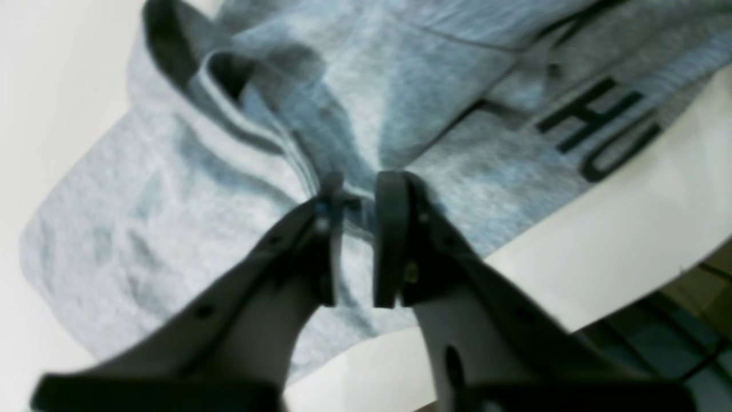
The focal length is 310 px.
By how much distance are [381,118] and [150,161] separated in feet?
0.43

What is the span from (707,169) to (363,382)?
0.22m

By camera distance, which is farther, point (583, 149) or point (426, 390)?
point (426, 390)

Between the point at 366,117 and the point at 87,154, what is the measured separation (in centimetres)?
16.9

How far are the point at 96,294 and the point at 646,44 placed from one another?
32.5 centimetres

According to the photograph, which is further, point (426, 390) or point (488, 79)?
point (426, 390)

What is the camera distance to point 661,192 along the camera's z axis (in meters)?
0.15

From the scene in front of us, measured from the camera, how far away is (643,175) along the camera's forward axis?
0.479 ft

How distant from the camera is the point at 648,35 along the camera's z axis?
0.410ft

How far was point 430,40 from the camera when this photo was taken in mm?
112

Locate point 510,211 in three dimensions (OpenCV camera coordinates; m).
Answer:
(0.068, 0.001, 0.153)

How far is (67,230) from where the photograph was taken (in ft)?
0.63

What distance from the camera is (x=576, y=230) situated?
0.16 m

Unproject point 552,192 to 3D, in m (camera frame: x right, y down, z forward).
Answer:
(0.084, -0.008, 0.145)

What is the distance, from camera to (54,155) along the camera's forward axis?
18.1cm

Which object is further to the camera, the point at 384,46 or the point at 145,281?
the point at 145,281

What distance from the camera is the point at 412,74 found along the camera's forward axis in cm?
12.0

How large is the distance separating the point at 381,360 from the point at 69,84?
9.41 inches

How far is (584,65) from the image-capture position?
129 millimetres

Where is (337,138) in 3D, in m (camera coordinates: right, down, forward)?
(-0.015, -0.031, 0.136)
